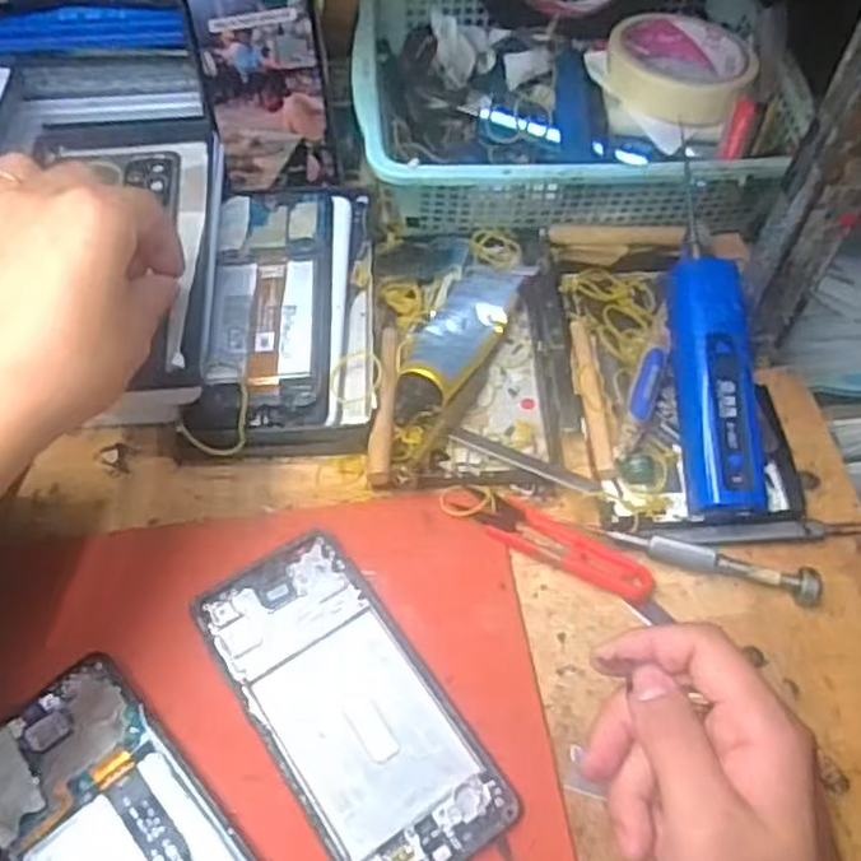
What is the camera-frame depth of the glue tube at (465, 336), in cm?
48.4
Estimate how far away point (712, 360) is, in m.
0.43
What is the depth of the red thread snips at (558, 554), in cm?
43.0
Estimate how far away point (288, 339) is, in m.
0.47
